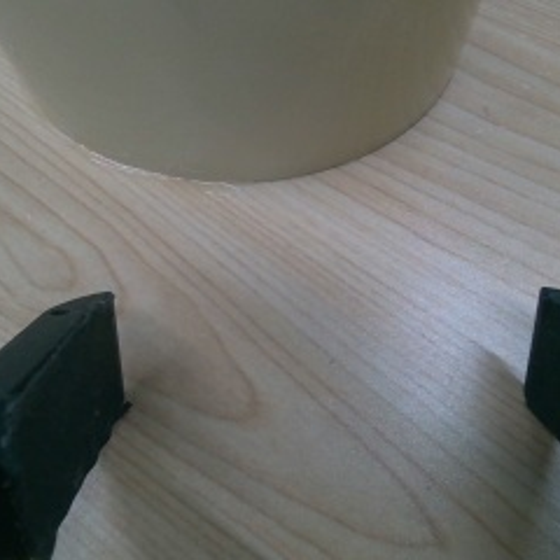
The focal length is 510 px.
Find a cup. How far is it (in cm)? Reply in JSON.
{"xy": [215, 89], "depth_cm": 10.1}
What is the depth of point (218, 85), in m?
0.100
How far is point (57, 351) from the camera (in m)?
0.066
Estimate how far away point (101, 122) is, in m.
0.117
